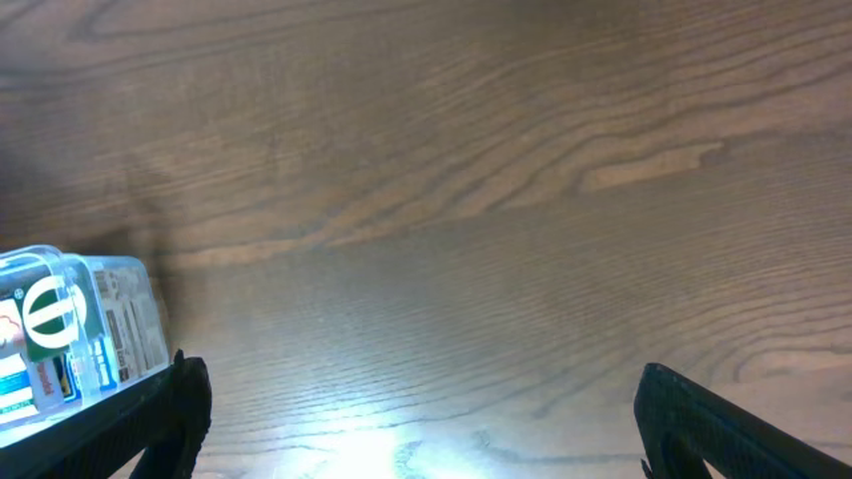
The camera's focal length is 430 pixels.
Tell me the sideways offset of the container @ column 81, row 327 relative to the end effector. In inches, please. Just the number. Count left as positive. 9.5
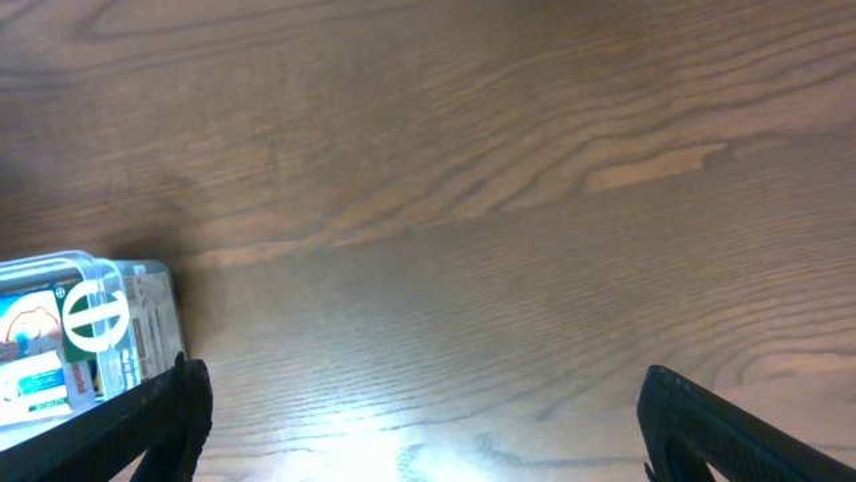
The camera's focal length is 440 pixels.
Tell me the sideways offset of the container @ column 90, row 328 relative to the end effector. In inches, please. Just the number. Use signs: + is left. 10.6
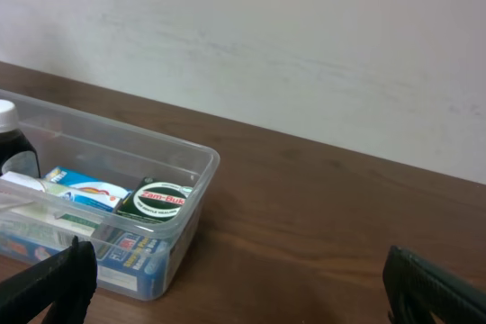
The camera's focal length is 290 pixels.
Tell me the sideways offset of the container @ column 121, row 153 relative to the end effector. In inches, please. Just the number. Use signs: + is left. 5.5
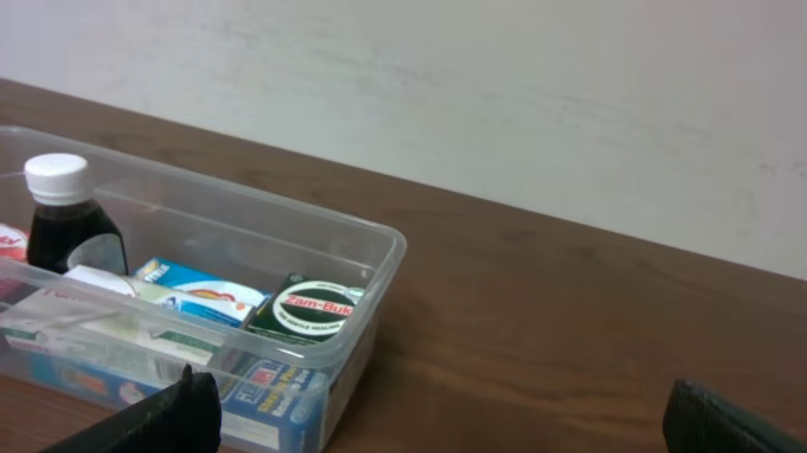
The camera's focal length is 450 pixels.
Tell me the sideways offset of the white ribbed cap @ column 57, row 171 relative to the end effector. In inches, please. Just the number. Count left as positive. 9.1
